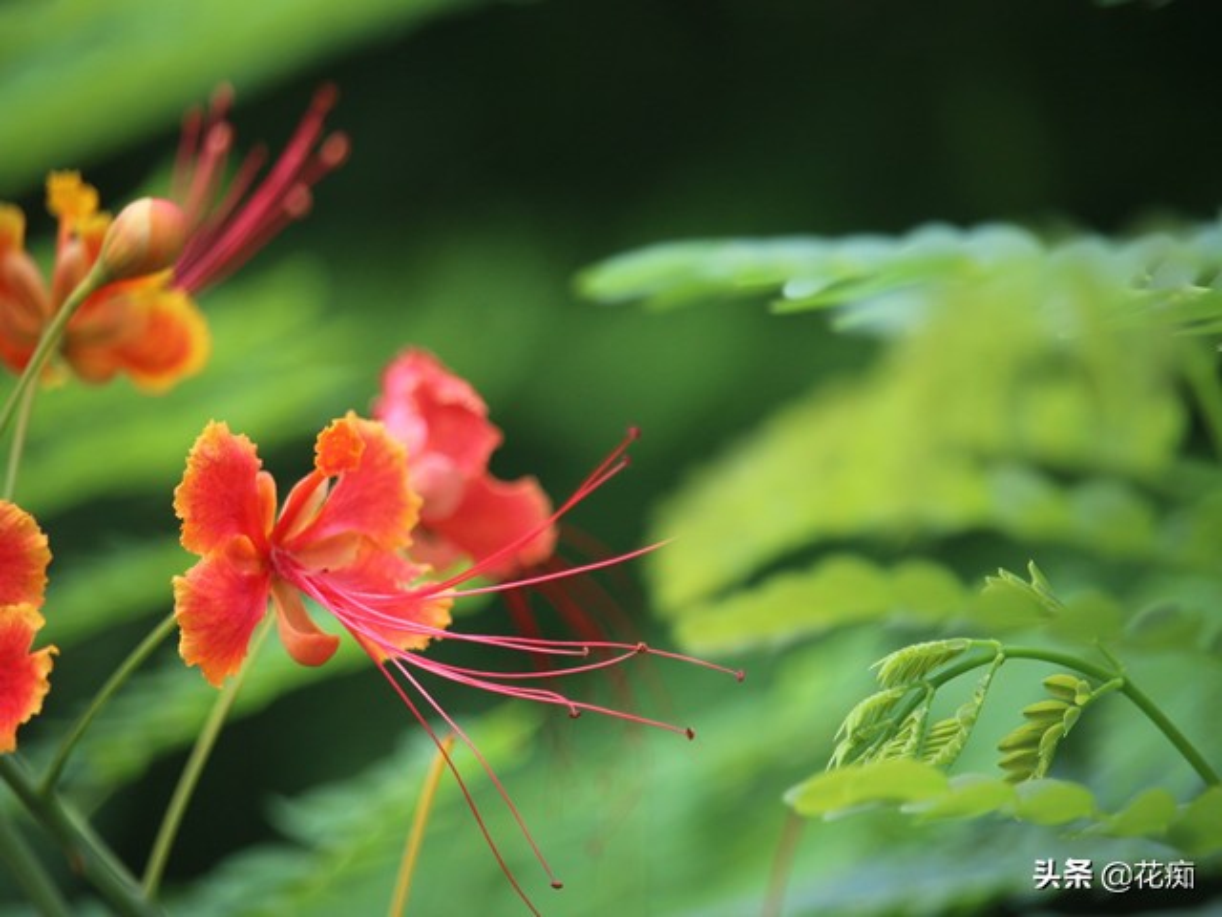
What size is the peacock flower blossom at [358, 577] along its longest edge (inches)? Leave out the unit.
3.4
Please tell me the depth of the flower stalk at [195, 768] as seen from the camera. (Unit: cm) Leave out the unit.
37.8
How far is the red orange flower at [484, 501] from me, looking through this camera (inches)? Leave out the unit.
16.2
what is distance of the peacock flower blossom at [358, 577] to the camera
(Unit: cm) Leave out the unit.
37.3
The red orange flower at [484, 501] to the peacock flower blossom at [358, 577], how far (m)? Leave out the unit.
0.044
